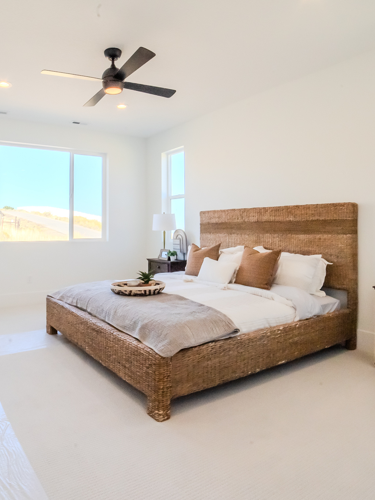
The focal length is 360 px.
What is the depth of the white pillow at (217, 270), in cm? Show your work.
Edge pixels: (200, 267), (234, 274)
Actual size ≈ 34.6 cm
Size in pixels = √((234 - 200)² + (274 - 267)²) = 35 px
Distance from the camera = focal length × actual size / size in pixels = 360 × 34.6 / 35 = 355.9 cm
